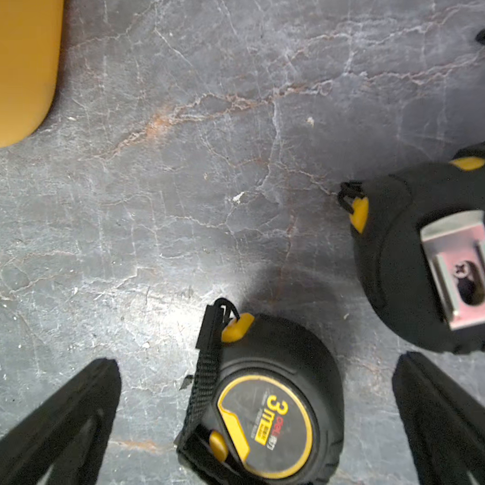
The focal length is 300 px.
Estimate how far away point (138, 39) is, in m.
0.154
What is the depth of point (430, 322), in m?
0.099
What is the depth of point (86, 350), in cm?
17.6
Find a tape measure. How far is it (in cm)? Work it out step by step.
Position in the image: (269, 428)
Opposite edges: (197, 384), (343, 410)
Apparent span = √((343 − 197)² + (410 − 384)²) = 148 px
Actual span ≈ 5.8 cm
Distance from the camera = focal length × actual span ÷ apparent span = 300 × 5.8 ÷ 148 = 11.8 cm
